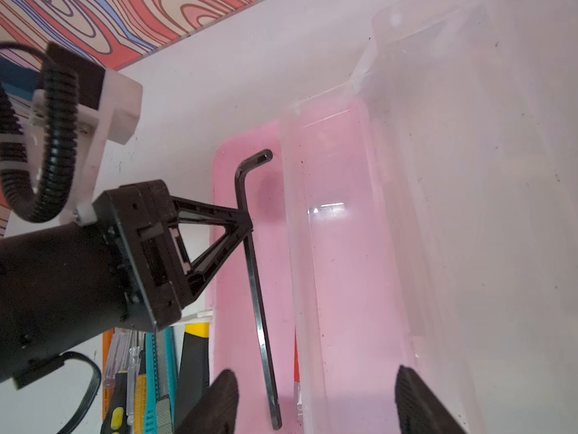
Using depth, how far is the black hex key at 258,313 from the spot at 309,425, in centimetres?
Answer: 9.8 centimetres
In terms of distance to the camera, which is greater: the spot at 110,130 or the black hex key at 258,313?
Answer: the black hex key at 258,313
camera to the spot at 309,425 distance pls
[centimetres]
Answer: 15.1 centimetres
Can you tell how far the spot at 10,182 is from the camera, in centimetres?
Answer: 14.5 centimetres
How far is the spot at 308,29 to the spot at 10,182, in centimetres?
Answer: 36.1 centimetres
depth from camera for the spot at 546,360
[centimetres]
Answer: 18.0 centimetres
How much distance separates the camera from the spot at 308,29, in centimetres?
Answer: 38.2 centimetres
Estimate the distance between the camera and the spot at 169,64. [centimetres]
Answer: 50.7 centimetres
